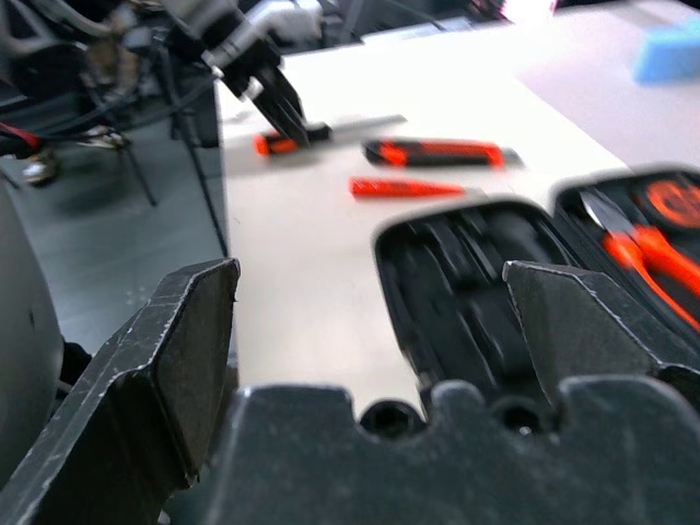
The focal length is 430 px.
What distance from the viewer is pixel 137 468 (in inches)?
2.36

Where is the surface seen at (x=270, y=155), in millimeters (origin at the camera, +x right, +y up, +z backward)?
(-80, 115, -475)

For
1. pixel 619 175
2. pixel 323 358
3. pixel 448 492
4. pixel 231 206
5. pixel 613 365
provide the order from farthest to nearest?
pixel 231 206, pixel 619 175, pixel 323 358, pixel 613 365, pixel 448 492

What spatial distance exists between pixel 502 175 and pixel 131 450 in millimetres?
416

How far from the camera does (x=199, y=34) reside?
399mm

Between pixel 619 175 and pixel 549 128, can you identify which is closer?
pixel 619 175

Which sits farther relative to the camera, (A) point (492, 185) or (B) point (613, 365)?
(A) point (492, 185)

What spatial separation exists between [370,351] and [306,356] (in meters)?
0.043

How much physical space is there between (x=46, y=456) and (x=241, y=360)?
0.253 meters

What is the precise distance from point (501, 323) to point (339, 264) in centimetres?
13.4

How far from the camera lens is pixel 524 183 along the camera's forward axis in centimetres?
40.6

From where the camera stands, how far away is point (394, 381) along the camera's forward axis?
27.3cm

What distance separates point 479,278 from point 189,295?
0.875 feet

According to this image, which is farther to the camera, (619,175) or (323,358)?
(619,175)

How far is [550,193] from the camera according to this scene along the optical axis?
0.392m

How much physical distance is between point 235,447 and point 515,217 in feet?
1.107

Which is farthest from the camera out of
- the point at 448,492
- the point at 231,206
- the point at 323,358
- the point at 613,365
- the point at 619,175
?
the point at 231,206

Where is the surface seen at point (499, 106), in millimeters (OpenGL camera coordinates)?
(186, 185, -517)

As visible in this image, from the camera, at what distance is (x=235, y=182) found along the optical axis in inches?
17.56

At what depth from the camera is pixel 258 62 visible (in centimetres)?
41.5

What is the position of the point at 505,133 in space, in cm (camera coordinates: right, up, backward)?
(17.6, 13.9, -47.2)

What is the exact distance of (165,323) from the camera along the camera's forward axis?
64mm

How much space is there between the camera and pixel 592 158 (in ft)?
1.393
